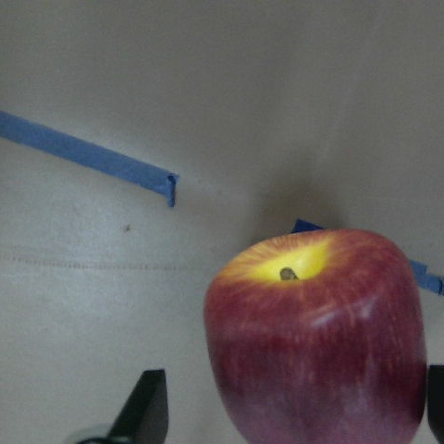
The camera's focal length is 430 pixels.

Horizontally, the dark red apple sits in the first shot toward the right.
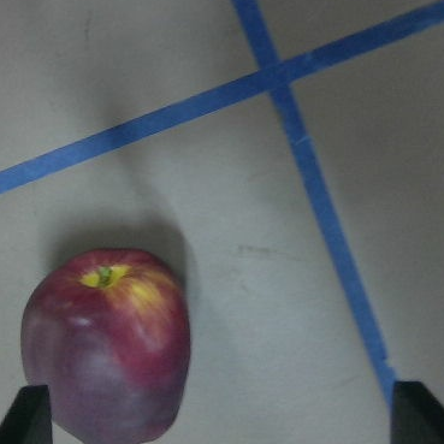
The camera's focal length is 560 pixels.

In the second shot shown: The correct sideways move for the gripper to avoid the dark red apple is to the right.
